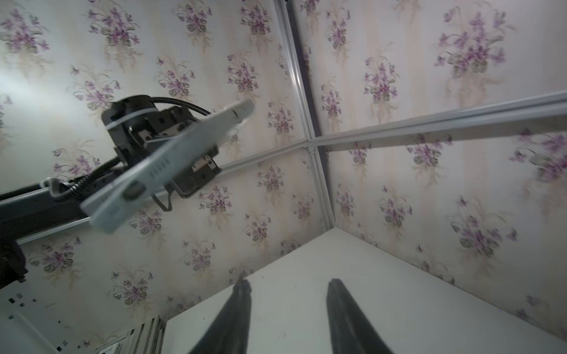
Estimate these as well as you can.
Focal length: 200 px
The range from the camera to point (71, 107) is 22.2 inches.
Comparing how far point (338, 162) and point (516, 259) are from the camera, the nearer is point (516, 259).
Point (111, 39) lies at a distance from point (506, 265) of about 44.9 inches.
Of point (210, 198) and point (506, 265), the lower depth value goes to point (506, 265).
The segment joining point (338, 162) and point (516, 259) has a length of 21.7 inches.
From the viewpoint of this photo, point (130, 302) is 25.6 inches away.
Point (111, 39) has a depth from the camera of 23.3 inches.
